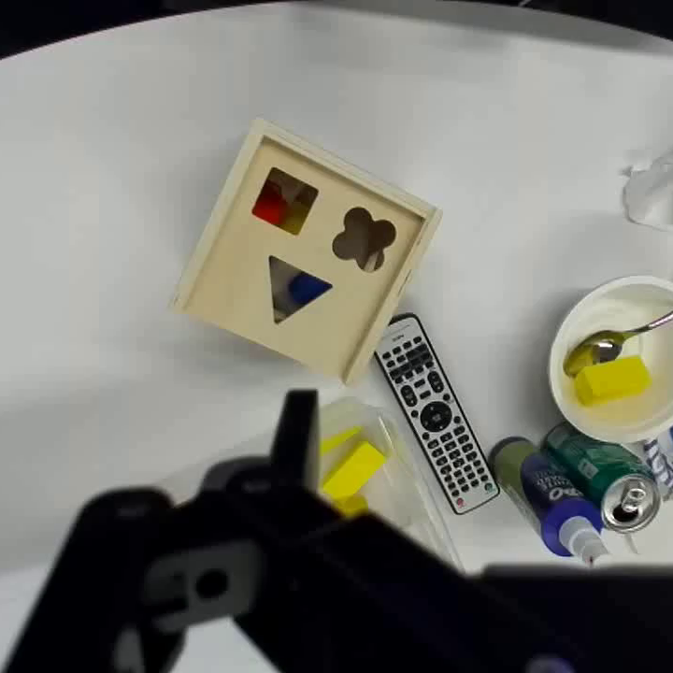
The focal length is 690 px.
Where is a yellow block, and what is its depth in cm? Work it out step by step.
Location: (615, 379)
Edges: (574, 389), (647, 371)
Size in pixels = √((647 - 574)² + (389 - 371)²) = 75 px
Real size ≈ 6.9 cm
Depth = focal length · real size / size in pixels = 690 · 6.9 / 75 = 63.5 cm
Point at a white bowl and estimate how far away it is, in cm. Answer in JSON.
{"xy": [632, 300], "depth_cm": 62.2}
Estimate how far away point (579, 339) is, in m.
0.648
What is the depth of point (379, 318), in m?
0.512
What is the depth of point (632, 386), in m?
0.633
